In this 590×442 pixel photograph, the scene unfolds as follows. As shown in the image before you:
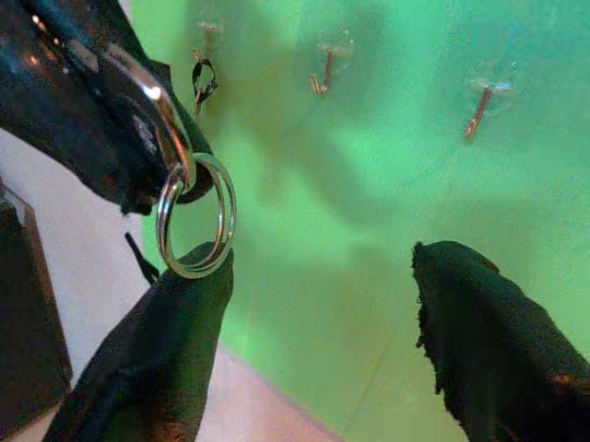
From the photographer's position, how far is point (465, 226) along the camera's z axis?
196mm

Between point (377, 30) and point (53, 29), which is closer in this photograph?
point (53, 29)

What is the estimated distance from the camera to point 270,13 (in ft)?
0.720

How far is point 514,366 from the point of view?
63 millimetres

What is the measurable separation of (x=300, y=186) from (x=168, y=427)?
198 mm

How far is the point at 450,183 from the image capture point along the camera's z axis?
0.192m

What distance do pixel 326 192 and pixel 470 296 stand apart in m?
0.168

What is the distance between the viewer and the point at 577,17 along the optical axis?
0.472ft

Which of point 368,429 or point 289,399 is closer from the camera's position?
point 368,429

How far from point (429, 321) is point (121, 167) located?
0.260 feet

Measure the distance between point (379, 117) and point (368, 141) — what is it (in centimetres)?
1.5

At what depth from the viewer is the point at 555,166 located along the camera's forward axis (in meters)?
0.163

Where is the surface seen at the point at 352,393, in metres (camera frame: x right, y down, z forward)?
(0.048, 0.139, 0.293)

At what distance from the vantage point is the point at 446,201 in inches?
7.75

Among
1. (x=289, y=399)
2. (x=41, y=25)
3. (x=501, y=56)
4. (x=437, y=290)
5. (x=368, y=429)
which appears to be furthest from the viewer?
(x=289, y=399)

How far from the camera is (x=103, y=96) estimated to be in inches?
2.48

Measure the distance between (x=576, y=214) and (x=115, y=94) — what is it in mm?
189

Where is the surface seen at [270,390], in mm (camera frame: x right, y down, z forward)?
(-21, 171, 366)

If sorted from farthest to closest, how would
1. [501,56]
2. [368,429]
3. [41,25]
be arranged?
[368,429]
[501,56]
[41,25]

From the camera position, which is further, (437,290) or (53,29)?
(437,290)

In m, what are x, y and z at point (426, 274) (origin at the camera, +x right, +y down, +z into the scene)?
(0.034, 0.014, 0.094)

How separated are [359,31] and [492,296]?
165 mm

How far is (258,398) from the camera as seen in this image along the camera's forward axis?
1.265 feet
